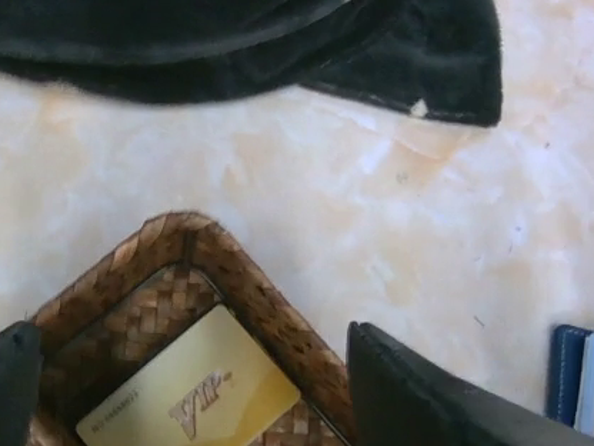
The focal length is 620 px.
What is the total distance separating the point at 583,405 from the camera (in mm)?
310

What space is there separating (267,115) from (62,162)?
0.363 feet

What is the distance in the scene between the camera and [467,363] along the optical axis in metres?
0.315

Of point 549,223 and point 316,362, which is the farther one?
point 549,223

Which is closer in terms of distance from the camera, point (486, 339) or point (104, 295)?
point (104, 295)

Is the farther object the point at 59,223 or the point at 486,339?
the point at 486,339

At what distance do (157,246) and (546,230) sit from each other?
215 mm

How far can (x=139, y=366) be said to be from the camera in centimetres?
27.5

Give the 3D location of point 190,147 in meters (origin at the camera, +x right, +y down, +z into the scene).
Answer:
(-0.056, -0.039, 0.319)

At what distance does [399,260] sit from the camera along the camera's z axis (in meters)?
0.325

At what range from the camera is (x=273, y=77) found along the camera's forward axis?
0.322 metres

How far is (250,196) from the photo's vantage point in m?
0.317

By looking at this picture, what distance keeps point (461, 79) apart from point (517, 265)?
0.103 metres

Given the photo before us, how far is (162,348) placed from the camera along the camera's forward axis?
28.1cm

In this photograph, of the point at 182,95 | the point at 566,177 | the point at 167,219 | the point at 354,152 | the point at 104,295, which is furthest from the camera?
the point at 566,177

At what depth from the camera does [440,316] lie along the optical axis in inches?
12.61

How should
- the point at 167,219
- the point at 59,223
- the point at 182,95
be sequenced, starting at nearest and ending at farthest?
the point at 167,219 → the point at 59,223 → the point at 182,95

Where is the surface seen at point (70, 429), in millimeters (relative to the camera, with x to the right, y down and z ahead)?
(-100, 92, 258)

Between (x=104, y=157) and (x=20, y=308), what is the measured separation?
0.284 feet

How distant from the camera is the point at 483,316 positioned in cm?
32.6

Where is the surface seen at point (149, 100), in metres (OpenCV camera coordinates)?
(-0.077, -0.063, 0.314)

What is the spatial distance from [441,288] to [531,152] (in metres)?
0.097

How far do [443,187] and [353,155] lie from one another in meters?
0.050
